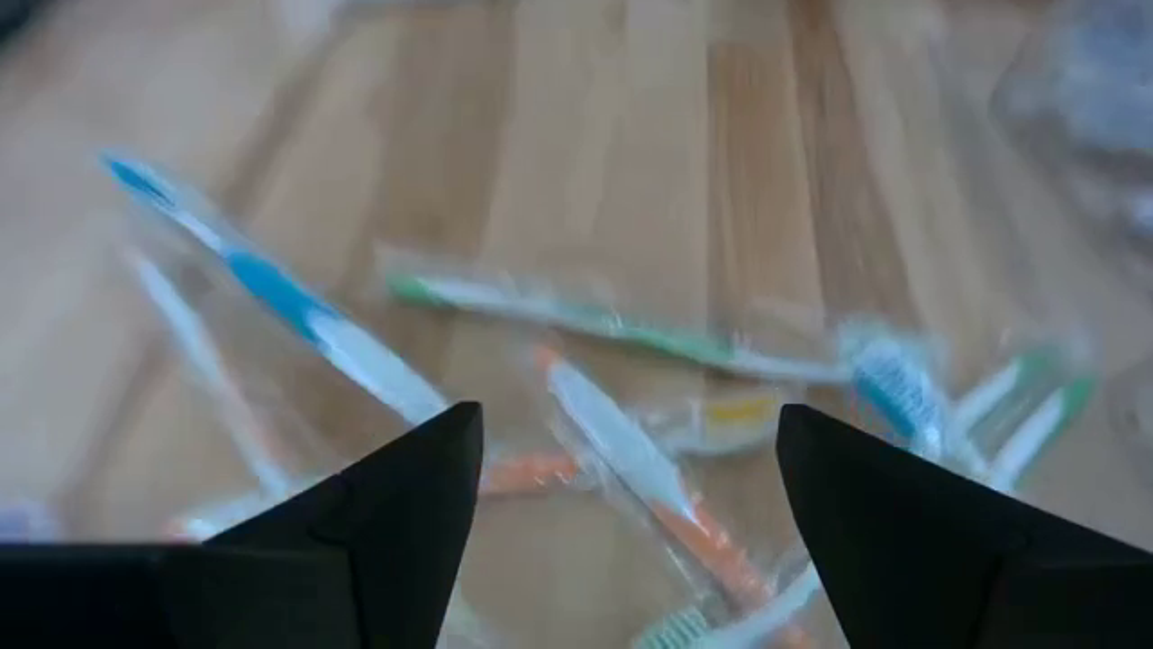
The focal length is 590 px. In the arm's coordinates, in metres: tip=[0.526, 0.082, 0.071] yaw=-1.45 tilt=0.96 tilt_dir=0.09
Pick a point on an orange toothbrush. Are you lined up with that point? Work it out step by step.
Orange toothbrush: pixel (629, 449)
Going straight down, the gripper lands at: (601, 534)
Error right in the picture ≈ 0.009 m
Error up in the picture ≈ 0.024 m
Picture right, in the arm's axes = (cos(yaw), sin(yaw)) = (cos(-1.45), sin(-1.45)) = (0.121, -0.993)
Picture up, in the arm's axes = (-sin(yaw), cos(yaw)) = (0.993, 0.121)
Move = error right × picture right + error up × picture up = 0.009 × (0.121, -0.993) + 0.024 × (0.993, 0.121) = (0.025, -0.006) m
Target = tip + move = (0.526, 0.082) + (0.025, -0.006) = (0.551, 0.076) m
Length of the move = √(0.025² + (-0.006)²) = 0.026 m
Lined up (within 0.02 m)? 0.026 ≥ 0.02, so no
